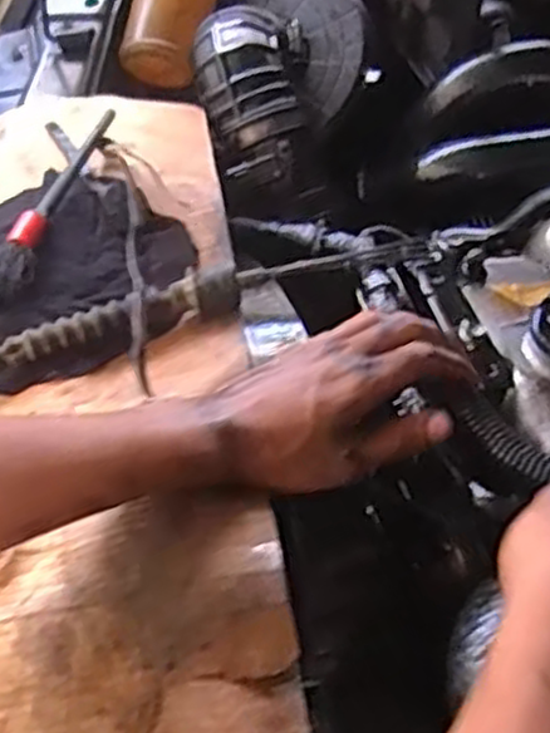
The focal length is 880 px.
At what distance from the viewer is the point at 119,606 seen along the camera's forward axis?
0.480m

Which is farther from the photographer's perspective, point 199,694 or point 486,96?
point 486,96

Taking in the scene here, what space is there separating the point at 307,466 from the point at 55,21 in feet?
1.888

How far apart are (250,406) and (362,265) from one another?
0.183 metres

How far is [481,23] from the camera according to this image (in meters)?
0.939

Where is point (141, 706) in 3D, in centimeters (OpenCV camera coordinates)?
(-6.9, 16.9, 45.7)

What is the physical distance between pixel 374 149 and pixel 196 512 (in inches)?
20.50

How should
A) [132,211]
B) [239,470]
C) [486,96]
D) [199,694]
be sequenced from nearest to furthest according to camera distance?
[199,694] < [239,470] < [132,211] < [486,96]

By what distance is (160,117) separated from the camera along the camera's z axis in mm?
771

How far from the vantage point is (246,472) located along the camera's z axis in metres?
0.504

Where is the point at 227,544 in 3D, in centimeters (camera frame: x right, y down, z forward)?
(-2.7, 9.4, 48.6)

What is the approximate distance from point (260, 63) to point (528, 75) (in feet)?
0.835

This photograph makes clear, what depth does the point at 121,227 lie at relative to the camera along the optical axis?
25.45 inches

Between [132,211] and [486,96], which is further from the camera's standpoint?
[486,96]

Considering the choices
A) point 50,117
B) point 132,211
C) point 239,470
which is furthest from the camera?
point 50,117

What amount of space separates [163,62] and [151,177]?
0.240m

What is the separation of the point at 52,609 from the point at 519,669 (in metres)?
0.243

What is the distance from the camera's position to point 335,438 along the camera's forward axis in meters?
0.519

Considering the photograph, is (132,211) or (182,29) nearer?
(132,211)

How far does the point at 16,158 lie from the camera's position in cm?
74.0

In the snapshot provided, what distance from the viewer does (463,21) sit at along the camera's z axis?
913mm

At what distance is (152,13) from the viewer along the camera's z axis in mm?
870

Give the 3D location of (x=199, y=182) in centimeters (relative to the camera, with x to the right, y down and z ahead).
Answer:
(-6.1, -14.7, 68.7)
